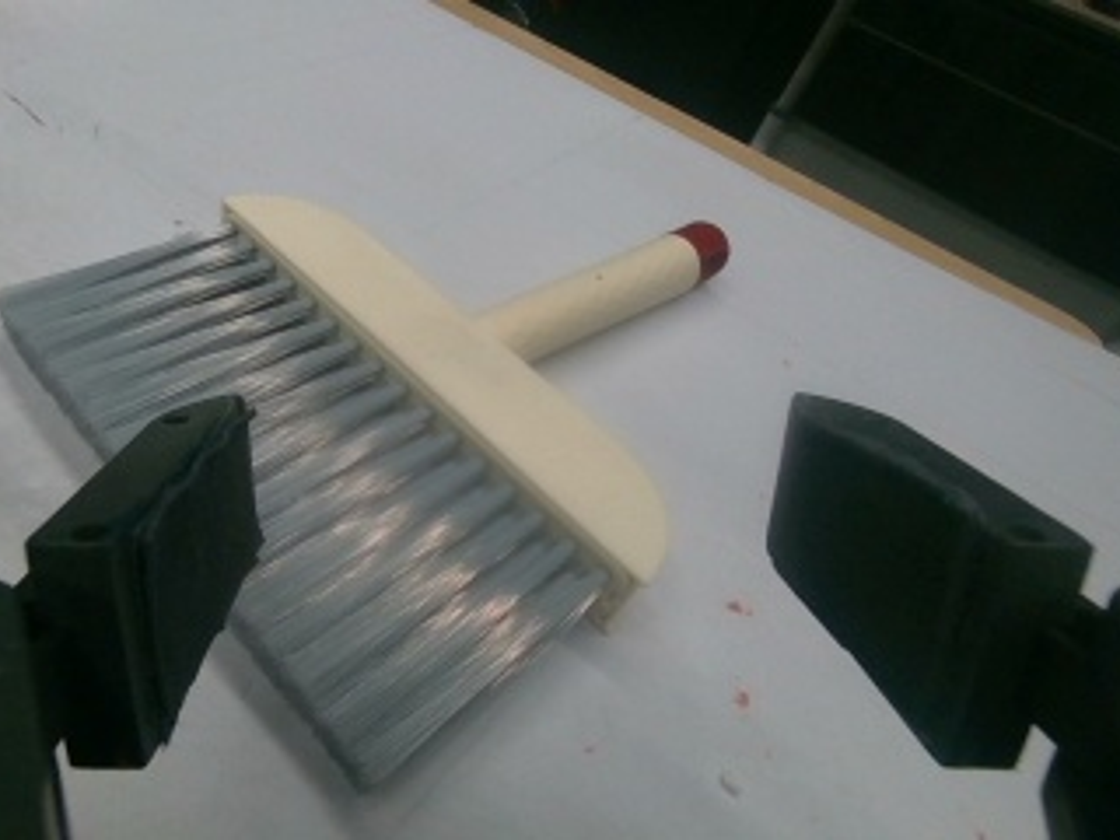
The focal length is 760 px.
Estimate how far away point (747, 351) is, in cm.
28.5
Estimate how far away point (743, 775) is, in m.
0.163
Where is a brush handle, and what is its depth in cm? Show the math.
Pixel: (607, 292)
Edges: (596, 266), (620, 321)
Span in the image = √((620 − 596)² + (321 − 266)²) = 60 px
True span ≈ 2.0 cm
Distance from the camera = focal length × true span ÷ span in the image = 760 × 2.0 ÷ 60 = 25.3 cm
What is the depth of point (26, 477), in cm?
16.6
